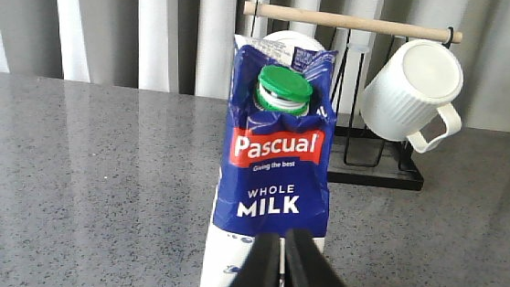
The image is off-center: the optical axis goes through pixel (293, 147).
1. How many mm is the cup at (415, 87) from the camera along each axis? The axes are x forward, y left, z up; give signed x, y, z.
(443, -121, 59)
